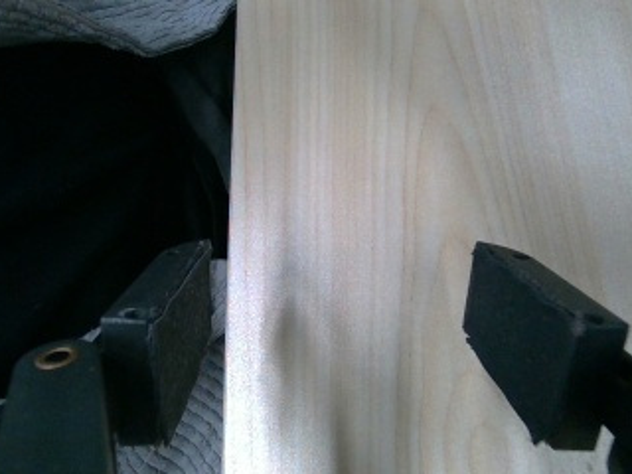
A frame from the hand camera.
the surface at [457, 239] to the surface at [354, 46] straight line - 3.0 inches
estimated depth of the surface at [354, 46] - 5.9 inches
closest between the surface at [435, 44] and the surface at [360, 346] - the surface at [360, 346]
estimated depth of the surface at [522, 447] - 4.3 inches
viewer distance to the surface at [465, 214] - 5.0 inches
